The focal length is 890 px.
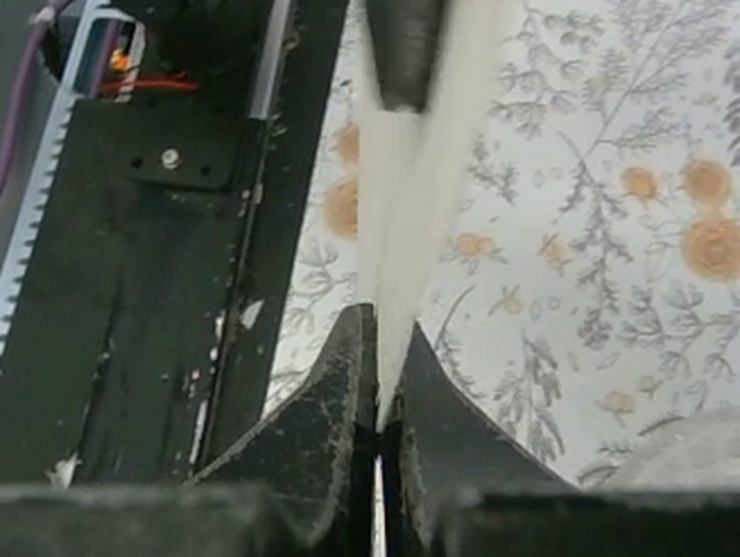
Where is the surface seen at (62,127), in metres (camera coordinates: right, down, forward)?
(-0.182, -0.089, 0.524)

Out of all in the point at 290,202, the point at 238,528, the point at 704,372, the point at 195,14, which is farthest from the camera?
the point at 290,202

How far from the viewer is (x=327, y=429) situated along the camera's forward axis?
95mm

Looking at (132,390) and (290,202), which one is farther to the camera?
(290,202)

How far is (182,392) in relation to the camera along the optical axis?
1.545 feet

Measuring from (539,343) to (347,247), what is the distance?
0.385ft

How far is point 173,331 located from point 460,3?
0.403 metres

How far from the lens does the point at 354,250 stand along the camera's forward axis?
496mm

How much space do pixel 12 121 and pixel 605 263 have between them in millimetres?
353

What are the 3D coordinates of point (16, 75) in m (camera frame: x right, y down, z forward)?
(-0.212, -0.122, 0.529)

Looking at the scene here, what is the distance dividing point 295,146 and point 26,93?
0.548ft

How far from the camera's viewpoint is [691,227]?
49.6cm

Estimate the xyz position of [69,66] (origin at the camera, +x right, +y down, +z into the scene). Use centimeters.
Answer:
(-18.4, -13.0, 53.9)

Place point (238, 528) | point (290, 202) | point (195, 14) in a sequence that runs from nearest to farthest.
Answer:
1. point (238, 528)
2. point (195, 14)
3. point (290, 202)

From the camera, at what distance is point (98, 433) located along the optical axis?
463mm

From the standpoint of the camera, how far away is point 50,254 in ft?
1.623

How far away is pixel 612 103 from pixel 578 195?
0.216ft

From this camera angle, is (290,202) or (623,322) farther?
(290,202)

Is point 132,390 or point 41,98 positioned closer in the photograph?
point 132,390

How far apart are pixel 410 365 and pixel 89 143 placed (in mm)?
445

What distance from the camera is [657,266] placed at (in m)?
0.489

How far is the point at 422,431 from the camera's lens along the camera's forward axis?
0.093 meters

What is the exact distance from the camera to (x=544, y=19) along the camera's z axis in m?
0.544
